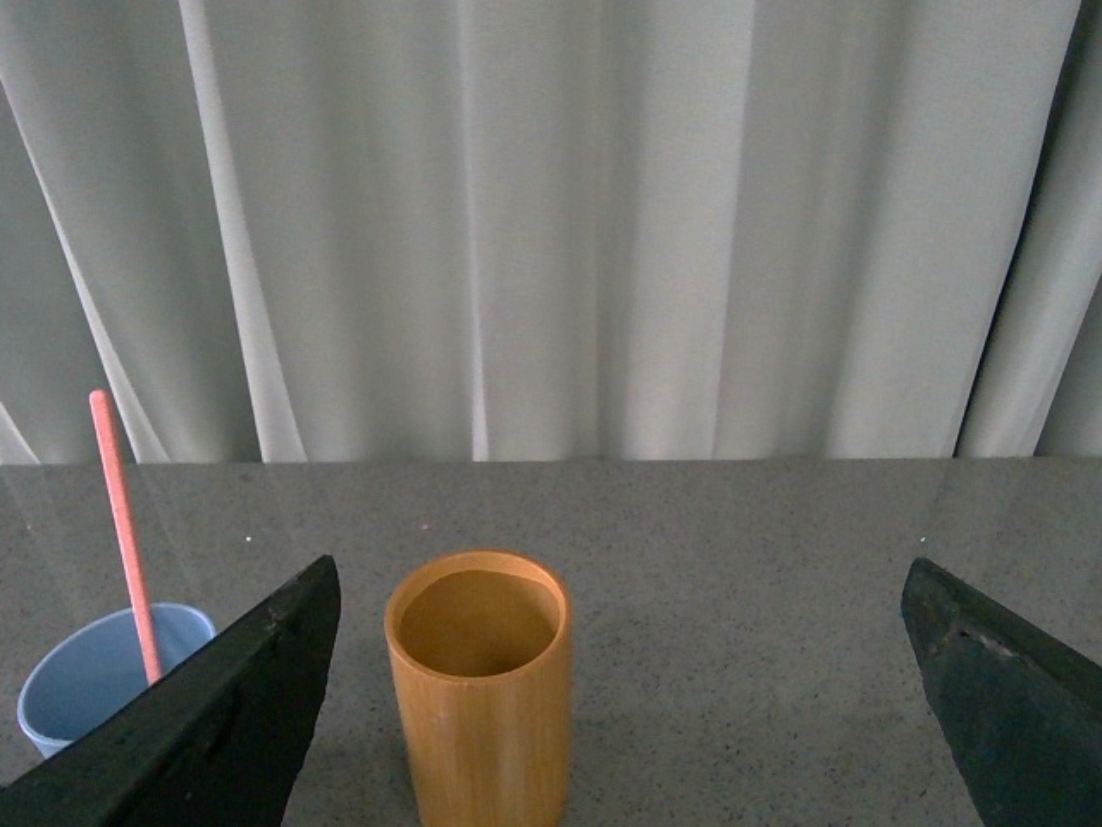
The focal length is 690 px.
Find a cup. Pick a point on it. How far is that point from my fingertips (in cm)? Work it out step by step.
Where the fingertips would meet: pixel (606, 576), depth ~ 10.0 cm
Cup: pixel (479, 619), depth ~ 34.3 cm
Ahead = object depth - fingertip depth = 34.3 - 10.0 = 24.3 cm
Right of the fingertips ~ -4.4 cm
Down from the fingertips ~ 7.6 cm
Straight-line distance = sqrt(ahead**2 + right**2 + down**2) = sqrt(24.3**2 + (-4.4)**2 + 7.6**2) = 25.8 cm
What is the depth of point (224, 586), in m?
0.502
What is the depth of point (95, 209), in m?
0.512
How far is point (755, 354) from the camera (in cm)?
58.8
